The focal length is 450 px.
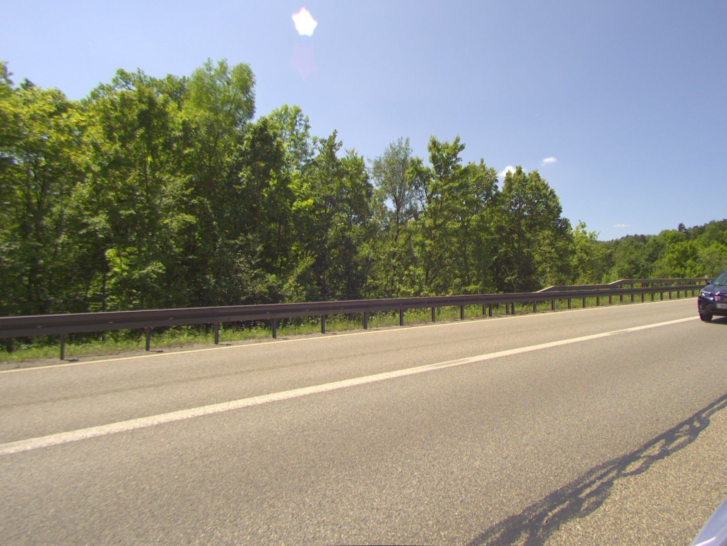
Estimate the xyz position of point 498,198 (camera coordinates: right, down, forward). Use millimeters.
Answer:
(8793, -4646, 28822)

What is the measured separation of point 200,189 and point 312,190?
22.7ft

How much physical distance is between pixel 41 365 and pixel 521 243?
2672cm

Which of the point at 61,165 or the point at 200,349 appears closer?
the point at 200,349

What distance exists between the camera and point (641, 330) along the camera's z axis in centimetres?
1124

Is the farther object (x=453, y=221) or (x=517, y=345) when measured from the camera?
(x=453, y=221)

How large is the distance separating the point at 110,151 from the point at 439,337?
11.3 m

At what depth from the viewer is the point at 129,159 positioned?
15249 mm

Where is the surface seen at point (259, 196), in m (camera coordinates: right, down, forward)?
(-4.46, -3.17, 19.72)

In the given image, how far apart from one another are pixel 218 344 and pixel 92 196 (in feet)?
25.9

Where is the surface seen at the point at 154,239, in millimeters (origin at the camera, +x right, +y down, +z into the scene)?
(-6254, -970, 13861)

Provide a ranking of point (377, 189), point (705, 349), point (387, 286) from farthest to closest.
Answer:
point (387, 286) → point (377, 189) → point (705, 349)

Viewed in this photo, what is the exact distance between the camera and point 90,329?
316 inches

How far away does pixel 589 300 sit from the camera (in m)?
21.2

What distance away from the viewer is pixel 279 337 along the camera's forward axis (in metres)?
10.7

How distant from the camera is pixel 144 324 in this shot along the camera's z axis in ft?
28.0

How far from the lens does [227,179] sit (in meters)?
18.8

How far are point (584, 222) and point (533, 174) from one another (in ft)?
31.1

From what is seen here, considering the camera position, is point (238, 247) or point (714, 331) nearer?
point (714, 331)

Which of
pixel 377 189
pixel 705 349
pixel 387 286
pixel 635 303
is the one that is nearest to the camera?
pixel 705 349

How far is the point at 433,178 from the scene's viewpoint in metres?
22.3

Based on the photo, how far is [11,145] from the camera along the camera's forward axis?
53.3 ft

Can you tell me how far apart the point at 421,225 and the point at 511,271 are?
12027 mm
